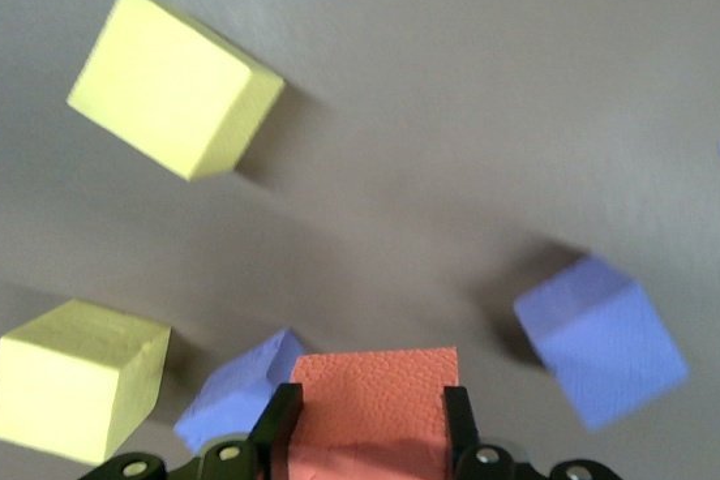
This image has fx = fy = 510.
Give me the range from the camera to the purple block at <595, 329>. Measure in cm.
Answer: 25.1cm
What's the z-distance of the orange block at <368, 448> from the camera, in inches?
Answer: 5.4in
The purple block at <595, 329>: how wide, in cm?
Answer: 5.9cm
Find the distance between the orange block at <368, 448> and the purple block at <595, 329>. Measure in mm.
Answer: 154mm
